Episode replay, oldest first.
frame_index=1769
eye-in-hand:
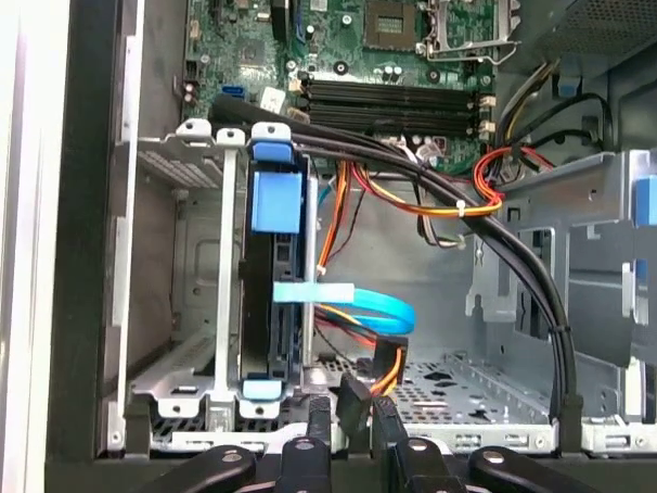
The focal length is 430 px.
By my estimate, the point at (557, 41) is 30.7 cm from the camera.
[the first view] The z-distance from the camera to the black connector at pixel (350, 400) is 17.0 cm.
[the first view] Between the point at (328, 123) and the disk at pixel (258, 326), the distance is 19.1 cm.
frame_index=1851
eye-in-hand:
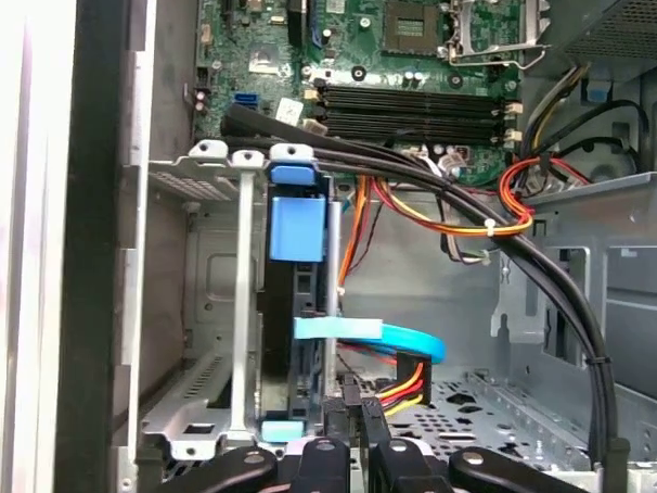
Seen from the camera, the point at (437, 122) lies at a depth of 31.9 cm.
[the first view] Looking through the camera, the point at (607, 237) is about 21.4 cm away.
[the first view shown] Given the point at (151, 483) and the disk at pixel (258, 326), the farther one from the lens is the disk at pixel (258, 326).
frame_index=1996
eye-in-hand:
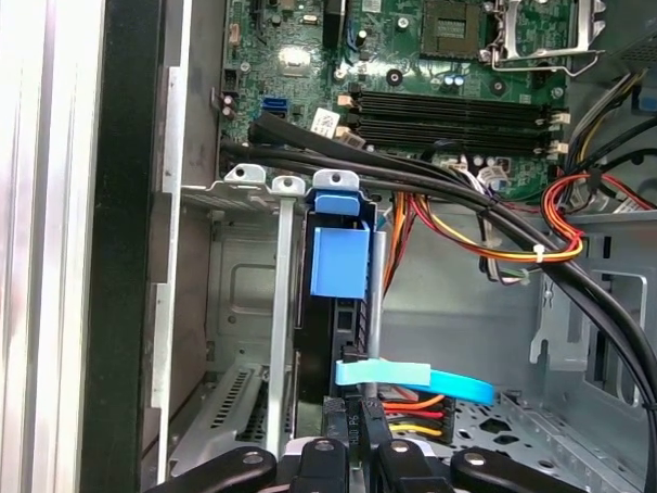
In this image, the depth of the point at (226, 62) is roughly 29.7 cm.
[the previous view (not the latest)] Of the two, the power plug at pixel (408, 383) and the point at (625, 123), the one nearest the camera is the power plug at pixel (408, 383).
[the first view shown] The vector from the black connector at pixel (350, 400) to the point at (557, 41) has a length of 29.5 cm.
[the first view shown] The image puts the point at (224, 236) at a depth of 19.2 cm.
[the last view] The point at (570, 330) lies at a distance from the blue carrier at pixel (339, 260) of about 18.7 cm.
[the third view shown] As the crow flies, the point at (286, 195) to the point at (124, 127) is 6.0 cm.
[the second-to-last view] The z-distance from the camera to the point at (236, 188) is 25.4 cm.
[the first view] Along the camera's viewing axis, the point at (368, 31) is 33.8 cm out.
